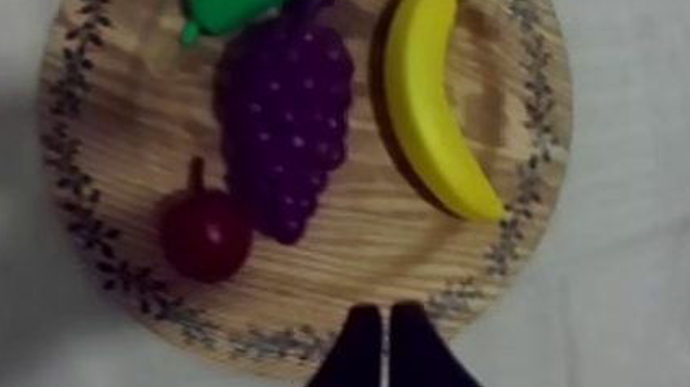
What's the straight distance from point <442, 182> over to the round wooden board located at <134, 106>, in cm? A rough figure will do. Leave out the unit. 18
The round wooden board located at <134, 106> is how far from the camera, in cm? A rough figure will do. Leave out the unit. 34
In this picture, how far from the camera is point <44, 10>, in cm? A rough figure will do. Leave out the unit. 33
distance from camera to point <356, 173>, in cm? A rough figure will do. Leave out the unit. 38
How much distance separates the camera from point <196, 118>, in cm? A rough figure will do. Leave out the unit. 35
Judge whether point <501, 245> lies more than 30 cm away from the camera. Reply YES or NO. YES
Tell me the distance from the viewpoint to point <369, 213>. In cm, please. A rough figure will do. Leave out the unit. 38
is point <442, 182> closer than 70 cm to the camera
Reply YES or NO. YES
